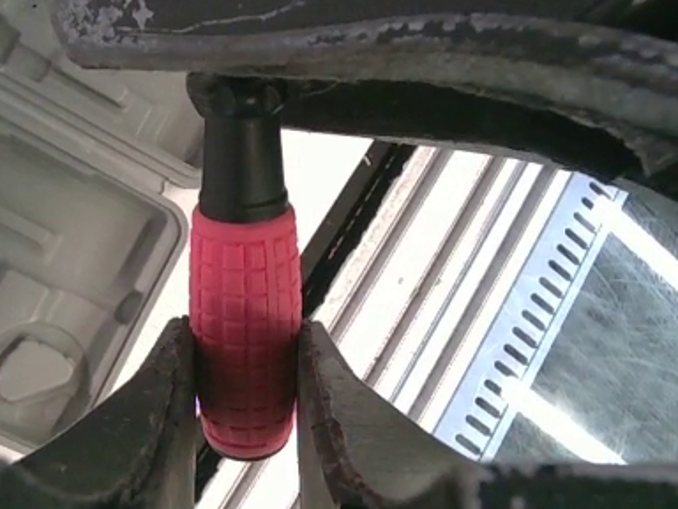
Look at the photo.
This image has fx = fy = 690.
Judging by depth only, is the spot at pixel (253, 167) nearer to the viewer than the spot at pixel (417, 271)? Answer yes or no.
Yes.

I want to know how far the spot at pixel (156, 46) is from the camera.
3.7 inches.

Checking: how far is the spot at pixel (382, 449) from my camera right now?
3.2 inches.

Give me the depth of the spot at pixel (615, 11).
2.6 inches.

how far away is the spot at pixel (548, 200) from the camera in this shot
16.0 inches.

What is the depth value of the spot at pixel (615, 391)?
16.4 inches.

